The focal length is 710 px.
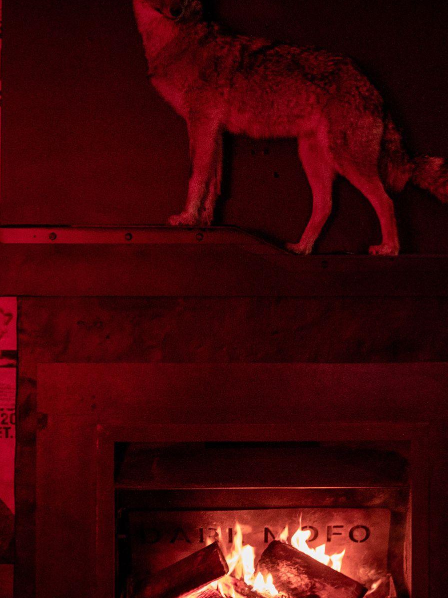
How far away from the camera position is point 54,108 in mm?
1747

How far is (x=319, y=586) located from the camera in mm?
1777

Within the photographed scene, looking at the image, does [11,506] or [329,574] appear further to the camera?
[11,506]

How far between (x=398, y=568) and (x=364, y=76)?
4.11 feet

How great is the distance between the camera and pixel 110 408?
174 centimetres

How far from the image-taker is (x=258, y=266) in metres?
1.71

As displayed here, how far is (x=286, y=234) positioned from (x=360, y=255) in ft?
0.62

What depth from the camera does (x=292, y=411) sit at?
1.72m

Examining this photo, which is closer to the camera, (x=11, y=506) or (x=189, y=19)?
(x=189, y=19)

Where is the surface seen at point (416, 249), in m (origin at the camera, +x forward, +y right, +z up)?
(1.75, 0.48, 0.12)

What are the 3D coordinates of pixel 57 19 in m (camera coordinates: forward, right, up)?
(1.75, -0.41, 0.68)

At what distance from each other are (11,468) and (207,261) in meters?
0.91

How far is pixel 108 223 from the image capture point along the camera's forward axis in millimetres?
1760

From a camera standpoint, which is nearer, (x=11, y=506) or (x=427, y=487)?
(x=427, y=487)

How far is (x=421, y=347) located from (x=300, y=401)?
33 centimetres

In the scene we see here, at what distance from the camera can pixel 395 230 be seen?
5.63 ft

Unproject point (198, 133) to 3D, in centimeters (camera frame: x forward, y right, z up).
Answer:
(173, -6, 40)

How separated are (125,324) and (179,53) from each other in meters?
0.67

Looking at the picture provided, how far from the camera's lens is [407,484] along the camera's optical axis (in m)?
1.77

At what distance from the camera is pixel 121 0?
5.74ft

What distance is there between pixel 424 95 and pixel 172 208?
0.69 meters
